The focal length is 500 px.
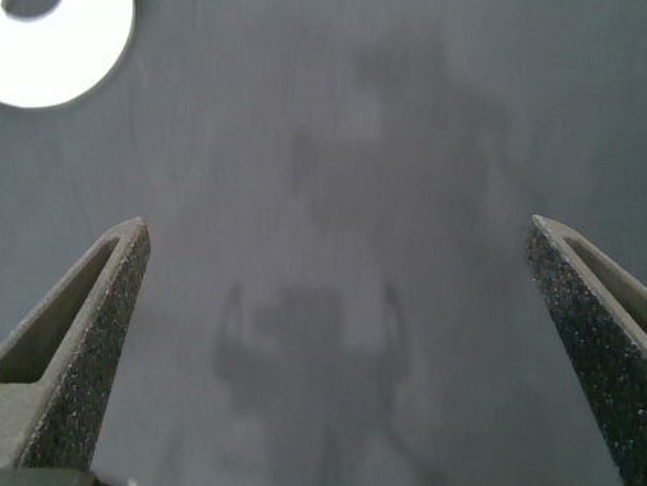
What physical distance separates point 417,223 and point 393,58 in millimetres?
114

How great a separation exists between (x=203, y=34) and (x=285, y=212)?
0.136m

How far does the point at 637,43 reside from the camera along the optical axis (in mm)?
352

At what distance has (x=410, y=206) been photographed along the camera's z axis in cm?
33.9

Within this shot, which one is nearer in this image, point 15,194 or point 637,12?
point 15,194

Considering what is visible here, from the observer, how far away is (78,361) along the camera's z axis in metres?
0.082

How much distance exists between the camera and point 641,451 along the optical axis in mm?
86

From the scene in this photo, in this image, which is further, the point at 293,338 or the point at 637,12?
the point at 637,12

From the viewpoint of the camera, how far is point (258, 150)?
336mm

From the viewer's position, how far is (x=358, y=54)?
0.343 metres

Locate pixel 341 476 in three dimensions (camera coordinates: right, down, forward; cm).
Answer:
(1.2, 15.7, 32.9)

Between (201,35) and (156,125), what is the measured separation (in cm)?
7.0

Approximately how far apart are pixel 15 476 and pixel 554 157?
1.171 ft

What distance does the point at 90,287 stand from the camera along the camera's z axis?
99mm

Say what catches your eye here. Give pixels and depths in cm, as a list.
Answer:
- disc [26, 64]: 32.4 cm

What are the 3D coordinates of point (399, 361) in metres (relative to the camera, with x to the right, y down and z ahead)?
(0.050, 0.080, 0.334)

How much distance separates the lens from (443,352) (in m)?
0.336
